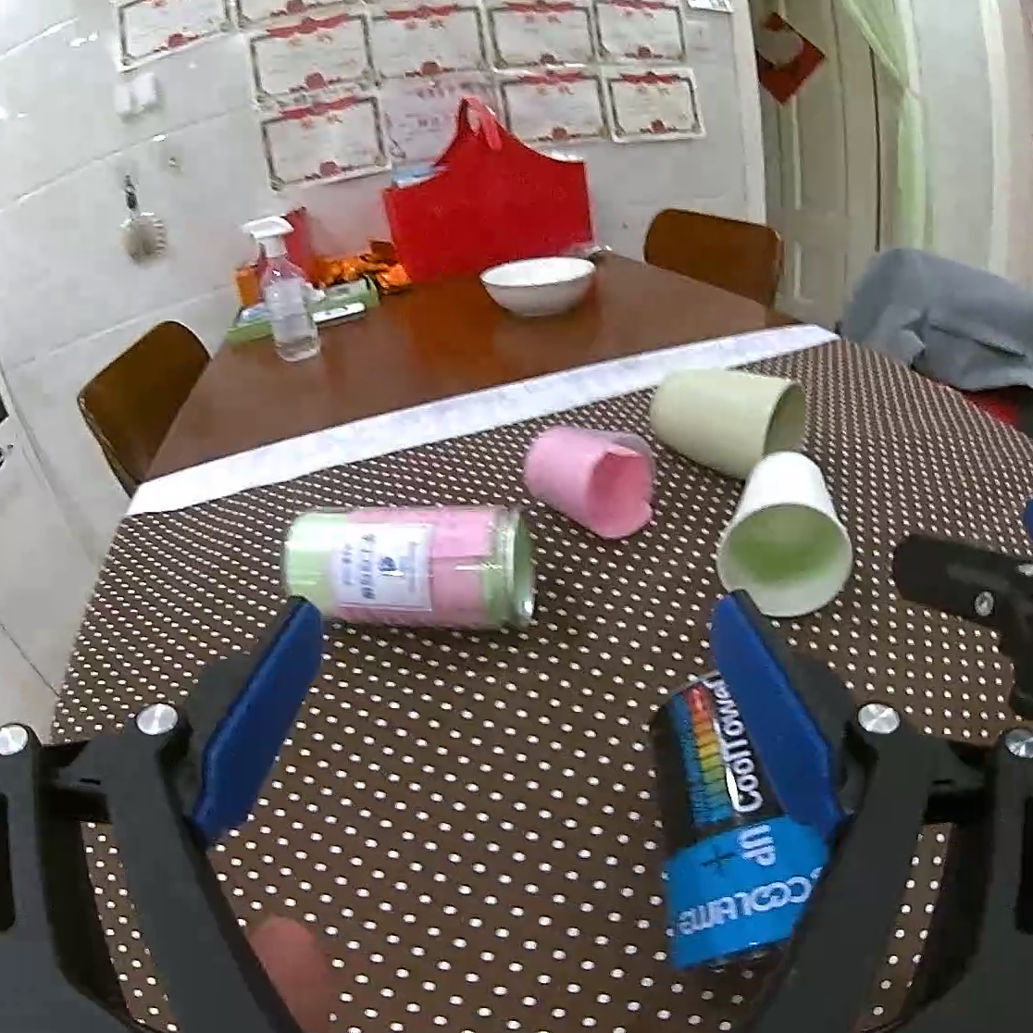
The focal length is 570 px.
> With x increasing rightward, is the step dx from the image centre to the pale green plastic cup near (x=727, y=418) positive? Format: JSON
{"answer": "yes"}
> One person says the pale green plastic cup near (x=727, y=418) is left of the pink-and-green labelled cylindrical jar near (x=411, y=566) in the camera view; another says right. Which word did the correct person use: left or right? Format: JSON
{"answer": "right"}
